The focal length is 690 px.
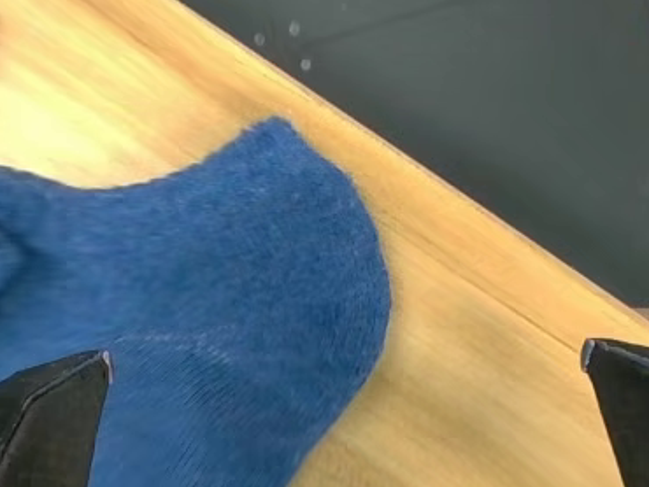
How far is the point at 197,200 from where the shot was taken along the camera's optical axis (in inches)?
6.14

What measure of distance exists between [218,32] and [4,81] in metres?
0.051

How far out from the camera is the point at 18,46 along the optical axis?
157 millimetres

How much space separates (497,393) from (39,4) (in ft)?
0.489

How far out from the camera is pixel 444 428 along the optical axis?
7.16 inches

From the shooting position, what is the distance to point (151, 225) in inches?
6.02

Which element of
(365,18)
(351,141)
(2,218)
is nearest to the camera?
(2,218)

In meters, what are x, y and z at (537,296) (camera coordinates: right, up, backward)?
(0.057, -0.015, -0.189)

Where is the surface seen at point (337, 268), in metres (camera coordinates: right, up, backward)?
(0.003, -0.006, -0.166)

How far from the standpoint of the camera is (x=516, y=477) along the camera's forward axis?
188 millimetres

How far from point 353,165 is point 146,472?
88 millimetres

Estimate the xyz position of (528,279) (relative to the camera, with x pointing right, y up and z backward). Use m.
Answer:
(0.054, -0.010, -0.188)

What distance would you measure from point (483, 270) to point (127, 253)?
0.297 ft

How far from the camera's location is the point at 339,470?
6.85 inches

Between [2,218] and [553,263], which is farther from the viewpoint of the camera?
[553,263]

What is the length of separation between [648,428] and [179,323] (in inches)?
4.00

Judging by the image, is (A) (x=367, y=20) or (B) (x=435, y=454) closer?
(B) (x=435, y=454)

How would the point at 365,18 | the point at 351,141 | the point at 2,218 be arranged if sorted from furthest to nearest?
the point at 365,18, the point at 351,141, the point at 2,218

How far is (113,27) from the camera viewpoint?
0.539 feet

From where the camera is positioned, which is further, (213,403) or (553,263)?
(553,263)

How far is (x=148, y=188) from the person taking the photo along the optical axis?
154mm

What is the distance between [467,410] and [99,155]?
113 millimetres

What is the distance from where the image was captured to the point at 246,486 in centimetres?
16.1
